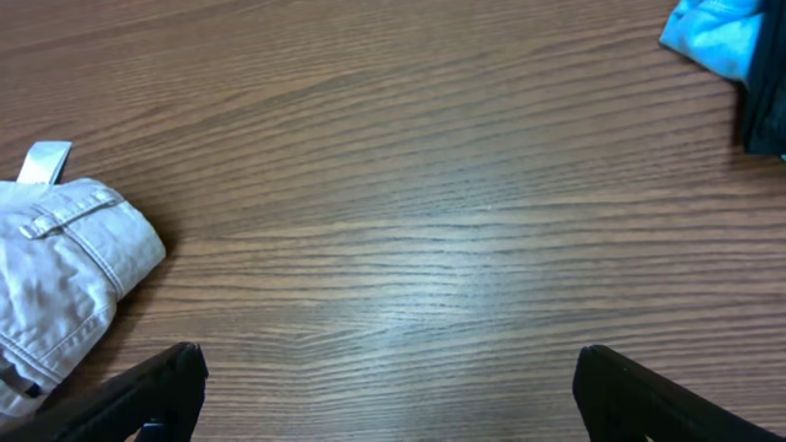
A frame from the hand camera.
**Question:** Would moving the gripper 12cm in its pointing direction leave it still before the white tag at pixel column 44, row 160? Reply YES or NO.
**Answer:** YES

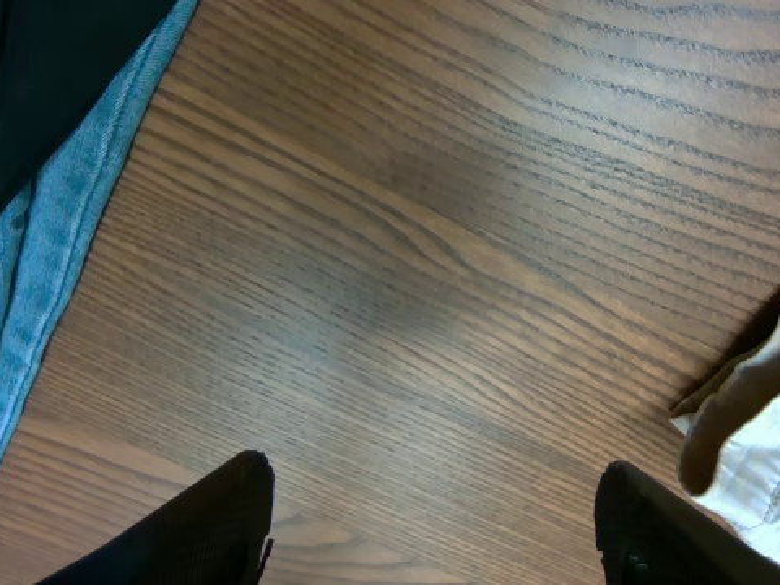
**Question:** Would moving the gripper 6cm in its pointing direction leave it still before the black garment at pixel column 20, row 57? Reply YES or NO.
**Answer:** YES

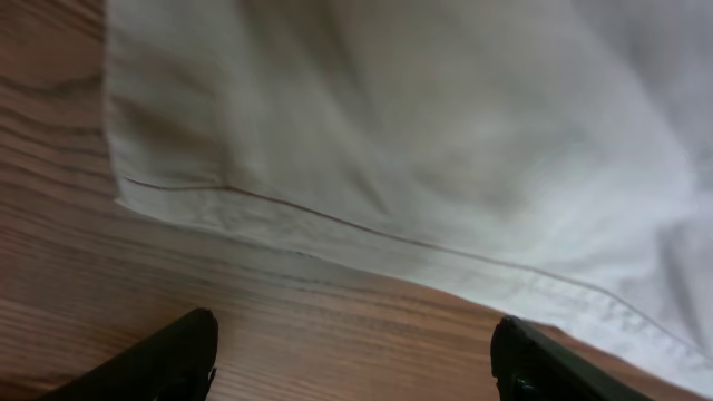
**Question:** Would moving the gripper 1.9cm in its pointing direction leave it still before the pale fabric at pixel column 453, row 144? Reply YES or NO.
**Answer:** YES

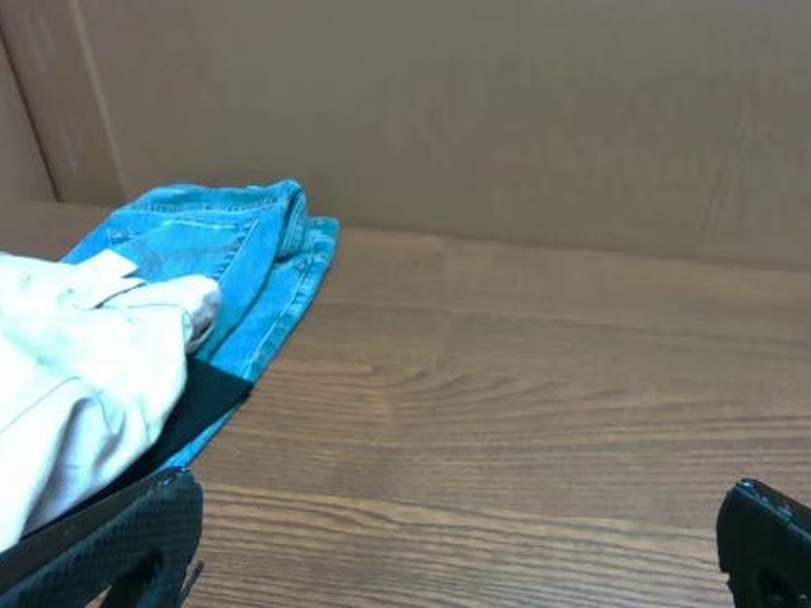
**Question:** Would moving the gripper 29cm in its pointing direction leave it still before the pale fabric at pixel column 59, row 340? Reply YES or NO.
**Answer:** NO

